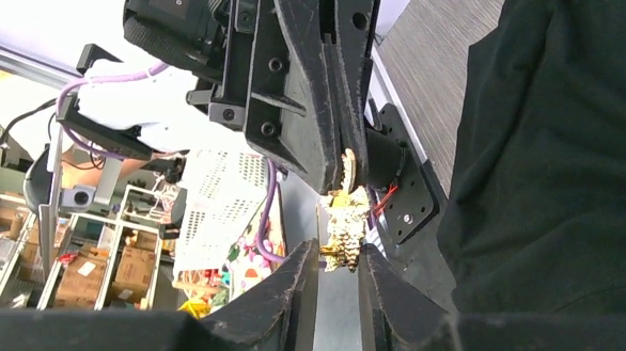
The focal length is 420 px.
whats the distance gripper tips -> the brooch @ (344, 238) The gap is 0.9 cm.
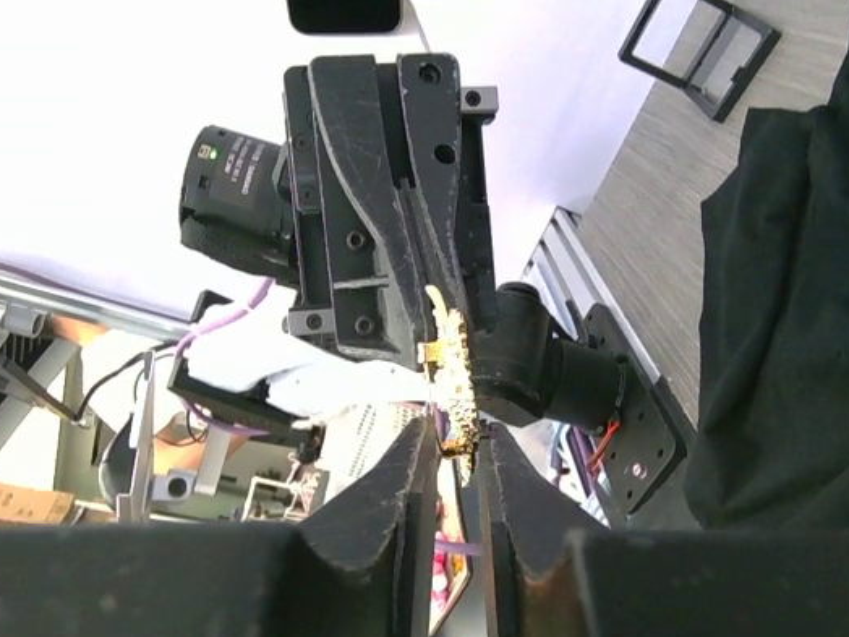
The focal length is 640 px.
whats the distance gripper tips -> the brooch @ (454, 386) The gap is 1.2 cm.
